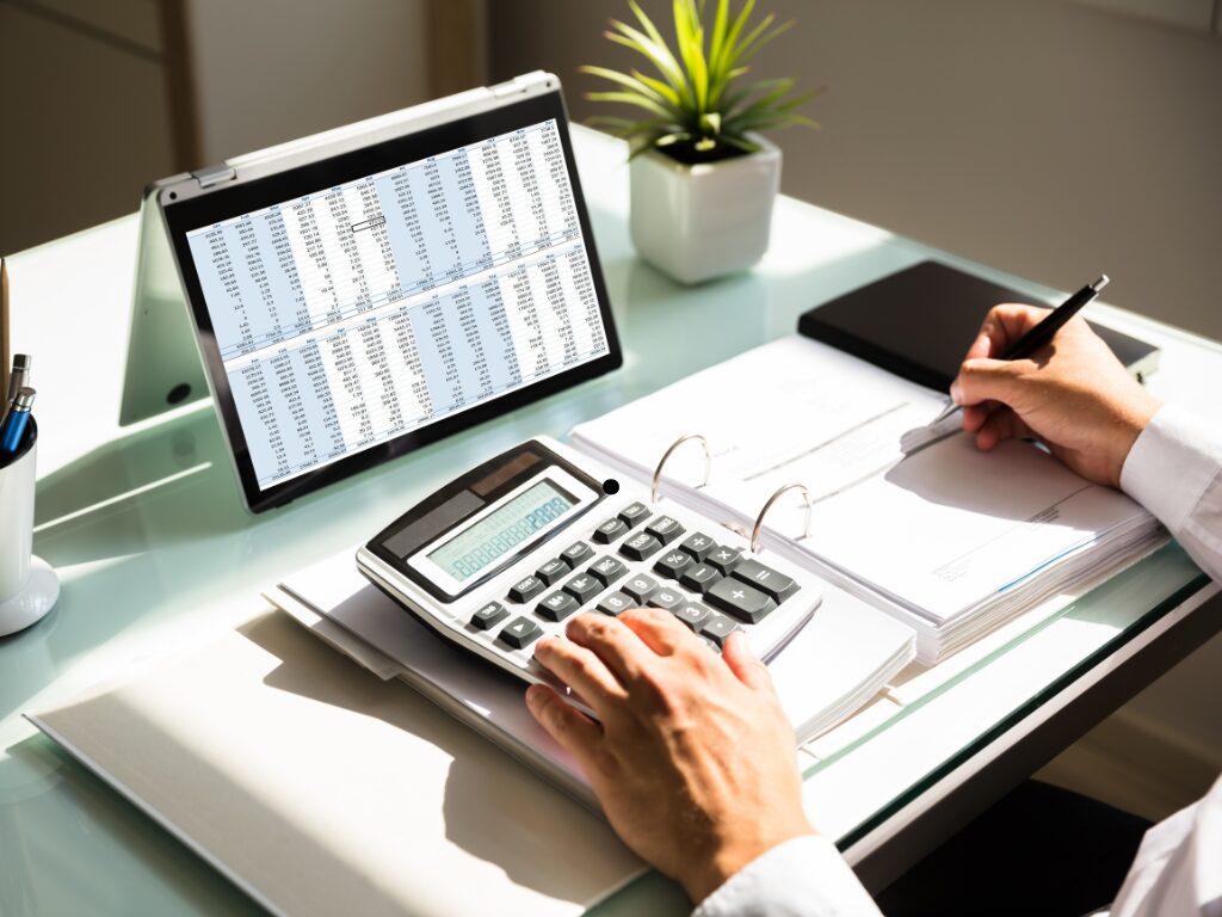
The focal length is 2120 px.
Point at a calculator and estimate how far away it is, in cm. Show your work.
Pixel: (573, 561)
Endpoints: (368, 543), (819, 588)
Size in the image = sqrt((819 - 368)^2 + (588 - 543)^2) = 453 px
True size: about 20.7 cm
Distance = focal length * true size / size in the image = 2120 * 20.7 / 453 = 96.9 cm
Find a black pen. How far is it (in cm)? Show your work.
Pixel: (1042, 332)
Endpoints: (930, 425), (1108, 277)
Size in the image = sqrt((1108 - 930)^2 + (425 - 277)^2) = 231 px
True size: about 12.3 cm
Distance = focal length * true size / size in the image = 2120 * 12.3 / 231 = 112.9 cm
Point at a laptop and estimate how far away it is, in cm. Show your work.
Pixel: (374, 285)
Endpoints: (124, 399), (582, 204)
Size in the image = sqrt((582 - 124)^2 + (399 - 204)^2) = 498 px
True size: about 25.8 cm
Distance = focal length * true size / size in the image = 2120 * 25.8 / 498 = 109.8 cm
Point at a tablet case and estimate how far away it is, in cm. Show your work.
Pixel: (932, 322)
Endpoints: (803, 315), (1158, 350)
Size in the image = sqrt((1158 - 803)^2 + (350 - 315)^2) = 357 px
True size: about 20.5 cm
Distance = focal length * true size / size in the image = 2120 * 20.5 / 357 = 121.7 cm
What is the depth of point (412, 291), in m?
1.111
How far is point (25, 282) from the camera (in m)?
1.267
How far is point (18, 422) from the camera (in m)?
0.968
